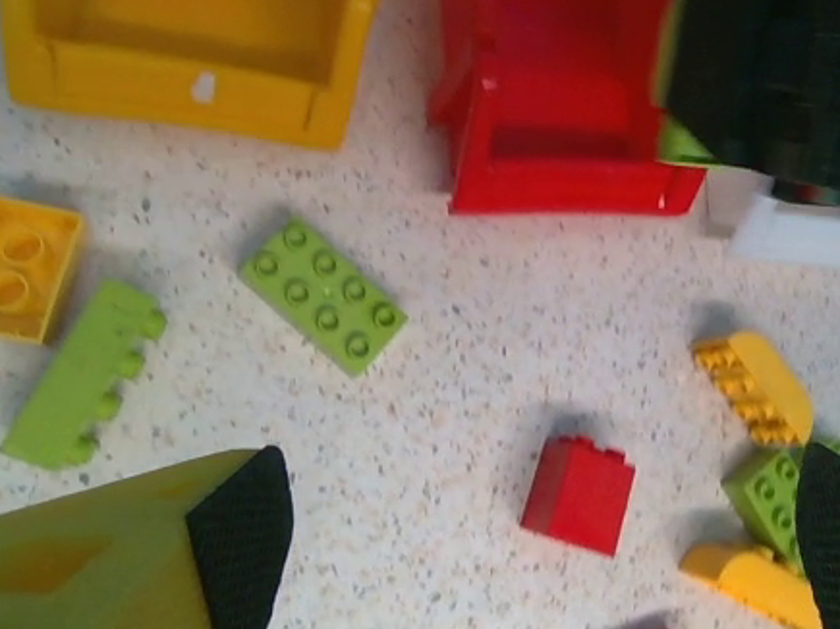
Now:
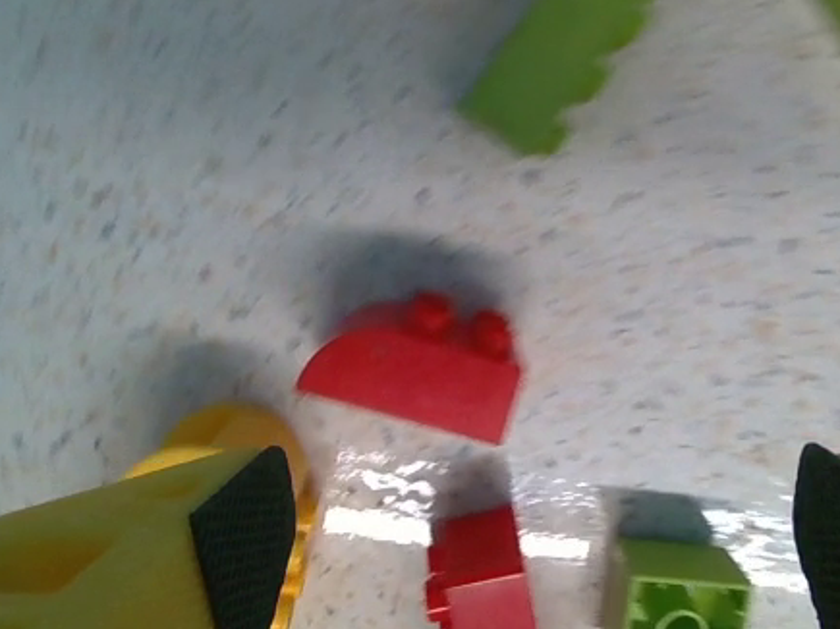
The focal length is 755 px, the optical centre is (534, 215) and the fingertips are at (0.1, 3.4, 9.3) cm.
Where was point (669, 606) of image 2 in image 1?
out of view
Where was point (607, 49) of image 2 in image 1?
[117, 381]
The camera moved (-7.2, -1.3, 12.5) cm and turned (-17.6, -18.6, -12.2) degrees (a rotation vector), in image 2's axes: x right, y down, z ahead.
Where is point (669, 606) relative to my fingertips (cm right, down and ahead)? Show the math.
Same point in image 1: out of view, so can't triangulate
Depth by eye ≈ 18.7 cm
Right of the camera = (x − centre x) × depth ÷ focal length = (669 − 534) × 18.7 ÷ 755 = 3.3 cm
Down from the camera = (y − centre y) × depth ÷ focal length = (606 − 215) × 18.7 ÷ 755 = 9.7 cm
Offset = (right, down, depth) − fingertips = (3.3, 9.7, 18.7) − (0.1, 3.4, 9.3) = (3.2, 6.3, 9.4) cm
Between the fingers? no
